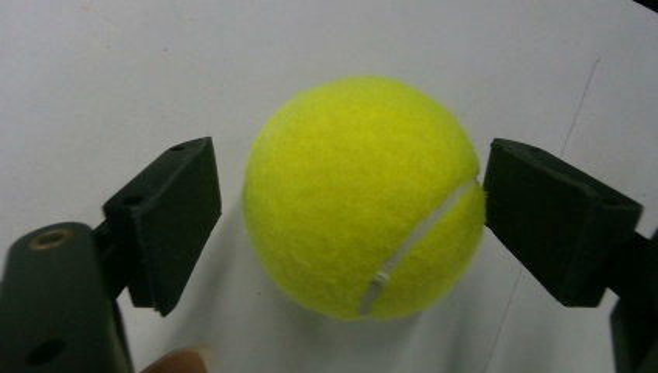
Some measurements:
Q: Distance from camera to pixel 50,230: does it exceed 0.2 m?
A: No
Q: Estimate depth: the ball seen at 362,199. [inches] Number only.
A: 2.6
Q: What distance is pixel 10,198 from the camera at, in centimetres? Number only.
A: 11.3
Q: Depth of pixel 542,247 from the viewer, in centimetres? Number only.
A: 7.8
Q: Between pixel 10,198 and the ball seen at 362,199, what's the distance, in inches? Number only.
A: 4.9
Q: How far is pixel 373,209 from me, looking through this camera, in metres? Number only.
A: 0.066
